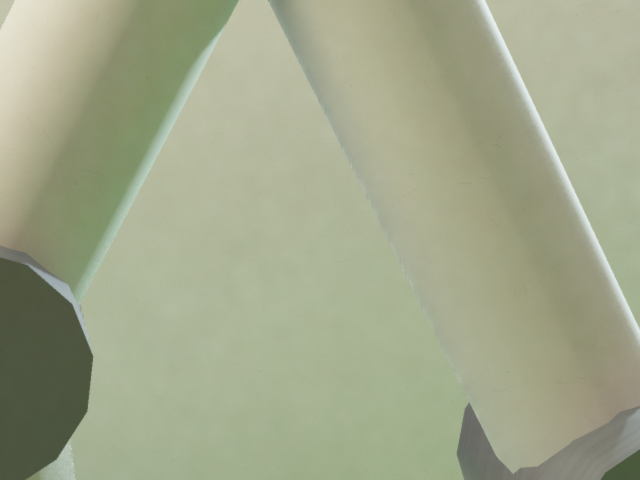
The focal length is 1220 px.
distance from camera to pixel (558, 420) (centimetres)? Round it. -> about 36 cm
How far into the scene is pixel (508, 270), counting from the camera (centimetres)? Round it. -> about 35 cm
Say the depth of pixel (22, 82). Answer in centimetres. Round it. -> about 34 cm
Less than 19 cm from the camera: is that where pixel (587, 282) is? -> no
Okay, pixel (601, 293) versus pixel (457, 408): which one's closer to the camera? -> pixel (601, 293)
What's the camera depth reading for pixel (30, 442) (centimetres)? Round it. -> about 35 cm
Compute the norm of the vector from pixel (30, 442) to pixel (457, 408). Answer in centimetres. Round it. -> about 41 cm
